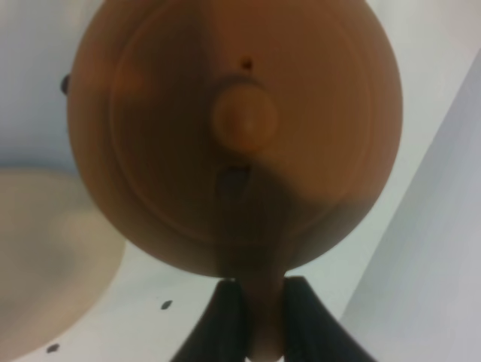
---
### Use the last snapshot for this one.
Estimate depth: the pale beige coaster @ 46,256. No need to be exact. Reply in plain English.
About 21 cm from the camera.

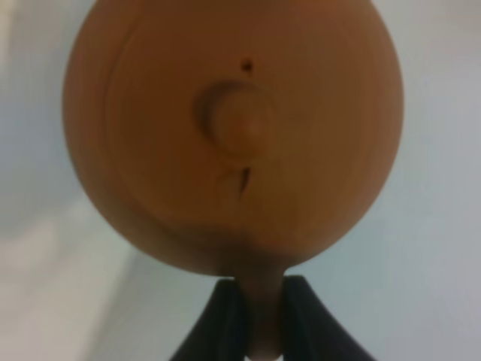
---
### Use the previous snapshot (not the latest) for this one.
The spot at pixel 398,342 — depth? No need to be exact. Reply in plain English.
That's 53 cm.

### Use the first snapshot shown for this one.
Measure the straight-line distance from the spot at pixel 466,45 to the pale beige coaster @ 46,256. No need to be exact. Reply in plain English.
About 33 cm apart.

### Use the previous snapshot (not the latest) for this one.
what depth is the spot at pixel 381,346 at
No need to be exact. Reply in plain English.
54 cm or so.

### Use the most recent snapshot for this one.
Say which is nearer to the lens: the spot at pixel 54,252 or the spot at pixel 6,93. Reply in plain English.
That would be the spot at pixel 6,93.

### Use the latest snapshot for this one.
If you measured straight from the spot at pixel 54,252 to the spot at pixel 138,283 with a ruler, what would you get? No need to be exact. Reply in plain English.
Approximately 9 cm.

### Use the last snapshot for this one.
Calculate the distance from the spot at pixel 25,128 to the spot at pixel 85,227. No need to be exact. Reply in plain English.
Just about 8 cm.

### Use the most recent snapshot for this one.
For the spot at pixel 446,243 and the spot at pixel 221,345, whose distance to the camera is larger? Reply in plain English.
The spot at pixel 446,243 is farther.

